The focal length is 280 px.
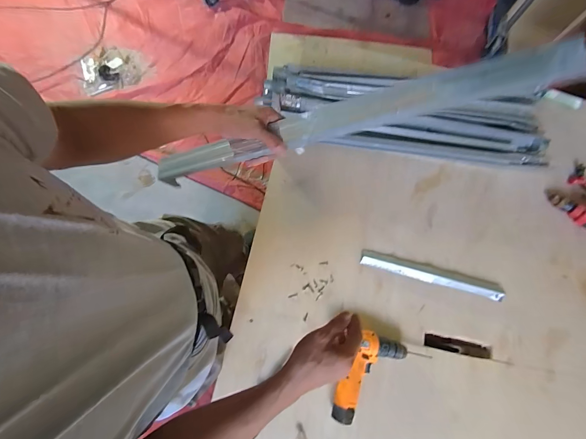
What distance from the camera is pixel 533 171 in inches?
33.70

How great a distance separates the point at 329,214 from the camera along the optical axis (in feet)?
2.681

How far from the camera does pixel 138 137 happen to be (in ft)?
1.568

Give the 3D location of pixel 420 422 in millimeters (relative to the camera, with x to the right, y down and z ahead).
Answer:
(315, 500, 694)

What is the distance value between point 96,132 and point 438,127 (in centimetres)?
83.5

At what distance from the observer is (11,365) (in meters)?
0.191

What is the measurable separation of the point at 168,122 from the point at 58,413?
409 mm

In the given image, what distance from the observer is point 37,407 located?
0.198 m

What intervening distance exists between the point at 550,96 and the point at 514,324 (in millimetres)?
648

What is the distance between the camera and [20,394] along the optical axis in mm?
192

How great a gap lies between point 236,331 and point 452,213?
68.2 cm

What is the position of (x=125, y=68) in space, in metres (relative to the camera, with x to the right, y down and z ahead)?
(-1.037, -0.936, 1.780)

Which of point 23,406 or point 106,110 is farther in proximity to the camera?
point 106,110

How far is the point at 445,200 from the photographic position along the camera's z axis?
828 millimetres

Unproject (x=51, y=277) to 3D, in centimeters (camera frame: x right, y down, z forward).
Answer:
(-18.8, 4.5, 22.6)

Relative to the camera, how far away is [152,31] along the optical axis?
1.905m

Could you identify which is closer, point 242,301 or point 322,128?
point 322,128

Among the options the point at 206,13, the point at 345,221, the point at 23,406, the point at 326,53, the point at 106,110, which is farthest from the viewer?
the point at 206,13

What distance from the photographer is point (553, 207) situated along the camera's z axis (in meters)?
0.823

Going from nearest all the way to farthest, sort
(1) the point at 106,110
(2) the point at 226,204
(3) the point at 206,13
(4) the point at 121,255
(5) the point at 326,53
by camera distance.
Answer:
(4) the point at 121,255
(1) the point at 106,110
(5) the point at 326,53
(2) the point at 226,204
(3) the point at 206,13

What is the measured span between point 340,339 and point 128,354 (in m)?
0.317

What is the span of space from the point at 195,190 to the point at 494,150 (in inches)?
54.06
